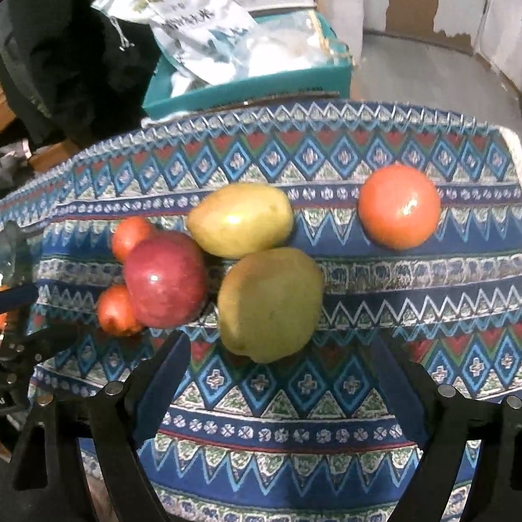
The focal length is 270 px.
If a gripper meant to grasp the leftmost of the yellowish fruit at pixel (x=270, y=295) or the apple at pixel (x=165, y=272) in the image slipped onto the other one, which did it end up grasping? the yellowish fruit
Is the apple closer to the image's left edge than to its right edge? yes
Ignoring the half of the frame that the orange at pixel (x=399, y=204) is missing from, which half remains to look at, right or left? right
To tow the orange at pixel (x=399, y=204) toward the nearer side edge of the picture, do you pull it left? no
